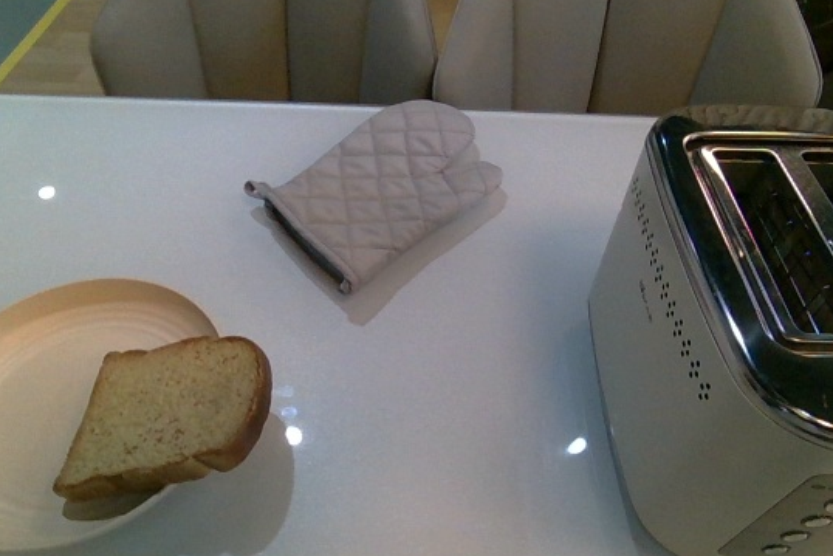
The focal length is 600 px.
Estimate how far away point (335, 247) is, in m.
0.529
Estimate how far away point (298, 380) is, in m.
0.488
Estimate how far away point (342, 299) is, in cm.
52.5
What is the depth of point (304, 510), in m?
0.429
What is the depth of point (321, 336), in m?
0.521
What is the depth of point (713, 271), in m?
0.305
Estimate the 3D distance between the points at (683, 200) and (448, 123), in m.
0.372
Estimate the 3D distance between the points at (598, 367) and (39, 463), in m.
0.420
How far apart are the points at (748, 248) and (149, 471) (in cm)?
37.3
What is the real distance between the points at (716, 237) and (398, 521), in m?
0.264
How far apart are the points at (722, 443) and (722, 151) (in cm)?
21.0
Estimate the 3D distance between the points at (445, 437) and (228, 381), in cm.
16.4
